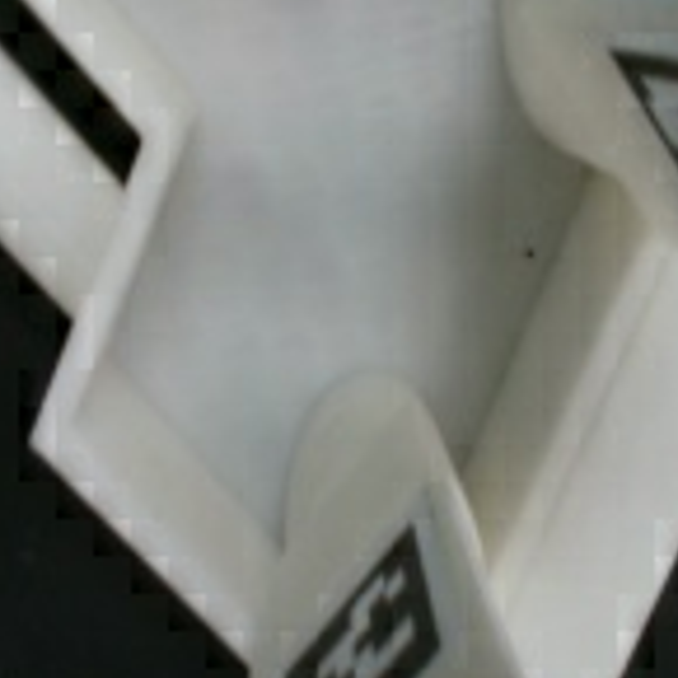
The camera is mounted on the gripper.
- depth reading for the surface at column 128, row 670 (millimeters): 146
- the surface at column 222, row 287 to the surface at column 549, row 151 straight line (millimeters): 63
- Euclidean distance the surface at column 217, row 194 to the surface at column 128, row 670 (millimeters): 56
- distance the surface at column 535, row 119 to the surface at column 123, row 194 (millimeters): 73
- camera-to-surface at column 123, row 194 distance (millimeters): 120
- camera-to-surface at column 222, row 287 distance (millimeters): 138
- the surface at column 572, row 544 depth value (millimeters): 122
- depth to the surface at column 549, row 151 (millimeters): 140
